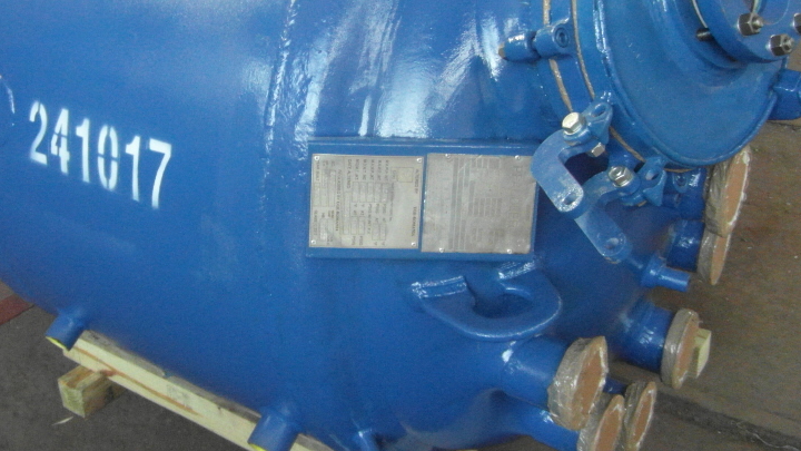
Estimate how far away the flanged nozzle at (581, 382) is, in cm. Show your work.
Edges: (600, 335), (558, 424)
Actual size ≈ 17.1 cm
Apparent size = √((600 - 558)² + (424 - 335)²) = 98 px
Focal length ≈ 790 px
Depth = focal length · actual size / apparent size = 790 · 17.1 / 98 = 137.8 cm
